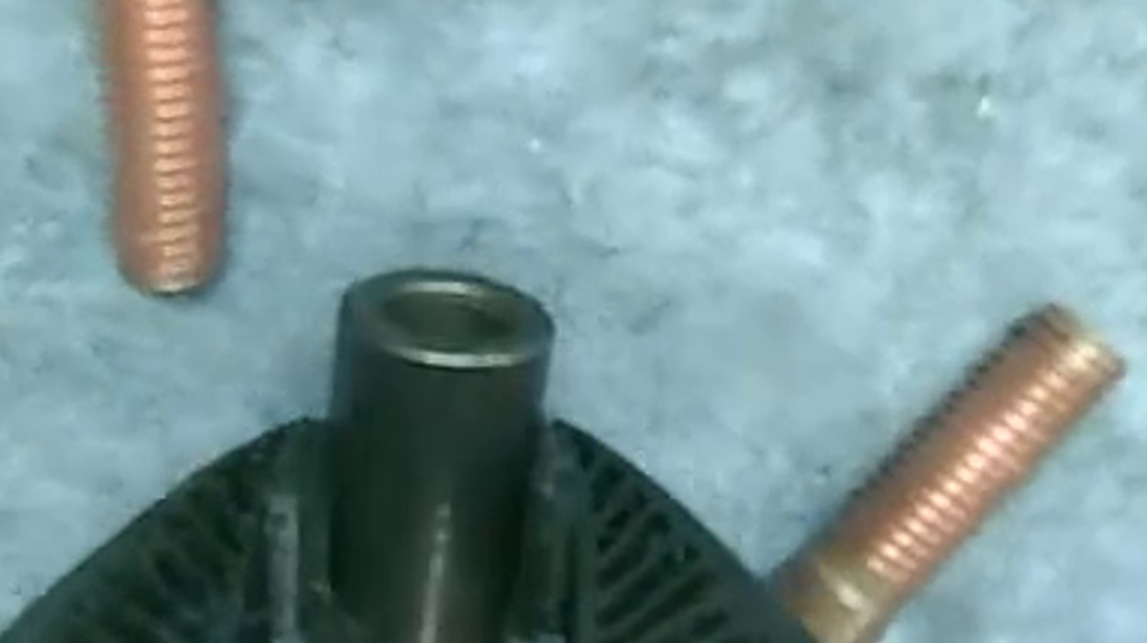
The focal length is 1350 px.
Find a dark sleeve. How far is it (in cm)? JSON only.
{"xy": [439, 377], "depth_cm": 10.1}
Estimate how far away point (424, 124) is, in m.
0.114
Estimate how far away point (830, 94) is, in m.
0.111
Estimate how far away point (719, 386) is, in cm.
12.0
